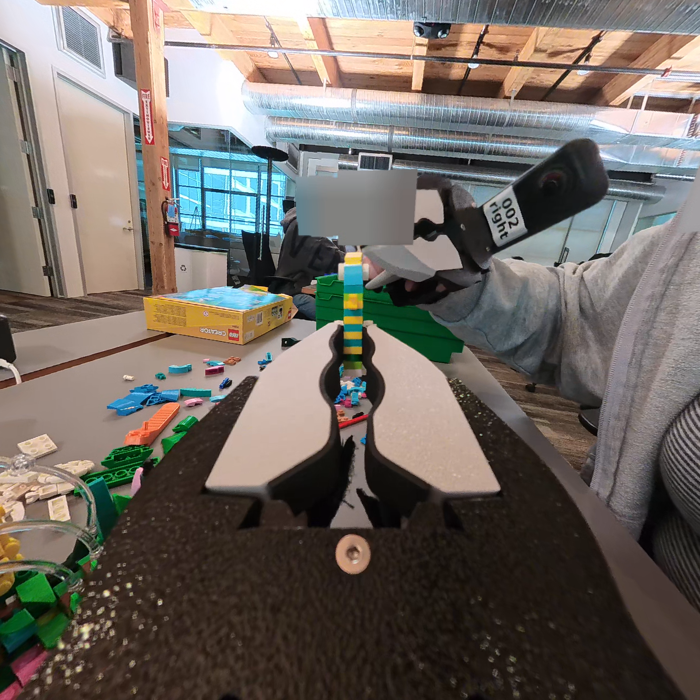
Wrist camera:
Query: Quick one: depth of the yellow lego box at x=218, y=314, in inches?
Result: about 20.3 inches
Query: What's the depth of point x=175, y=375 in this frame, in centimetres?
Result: about 38.0 centimetres
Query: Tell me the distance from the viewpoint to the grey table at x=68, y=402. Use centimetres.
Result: about 29.3 centimetres
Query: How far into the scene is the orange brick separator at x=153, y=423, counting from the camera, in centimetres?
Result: about 26.6 centimetres
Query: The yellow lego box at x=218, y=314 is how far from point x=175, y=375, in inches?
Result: about 6.5 inches
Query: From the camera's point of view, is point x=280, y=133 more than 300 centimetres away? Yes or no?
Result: yes
